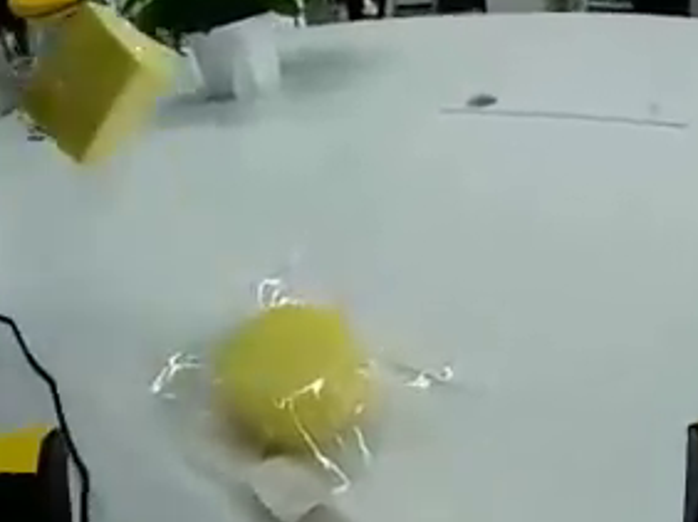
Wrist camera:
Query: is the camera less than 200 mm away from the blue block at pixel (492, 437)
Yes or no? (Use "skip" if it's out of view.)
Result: skip
Query: how far is point (459, 169) from point (409, 184) in real life
Give it in mm. Number only.
Result: 50
Query: Is the white round table at pixel (696, 241) less than 100 mm from the camera? Yes or no? (Use "skip" if it's out of view.)
Result: No
